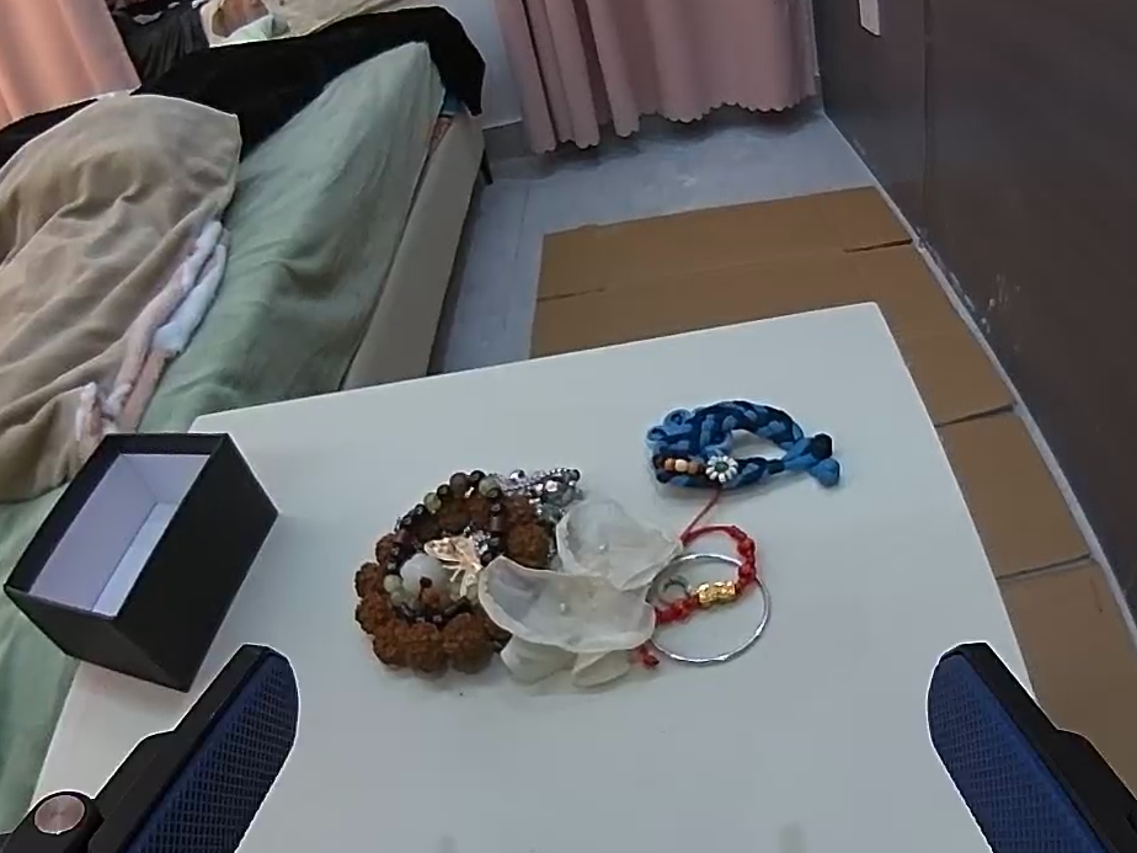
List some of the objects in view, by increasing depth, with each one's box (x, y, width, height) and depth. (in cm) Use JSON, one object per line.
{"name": "white fabric flower", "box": [480, 558, 175, 129], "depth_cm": 28.4}
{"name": "brown beaded bracelet", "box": [356, 470, 199, 207], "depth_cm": 29.2}
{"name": "red string bracelet", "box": [655, 524, 103, 101], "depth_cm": 29.4}
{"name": "white fabric flower", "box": [556, 497, 123, 95], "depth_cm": 31.9}
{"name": "blue braided bracelet", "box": [647, 401, 193, 89], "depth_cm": 34.2}
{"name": "black open box", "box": [5, 435, 272, 256], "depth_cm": 36.8}
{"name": "brown cardboard sheet", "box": [941, 411, 146, 166], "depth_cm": 79.8}
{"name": "brown cardboard sheet", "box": [885, 308, 126, 120], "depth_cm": 98.0}
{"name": "brown cardboard sheet", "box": [538, 188, 373, 111], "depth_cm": 140.0}

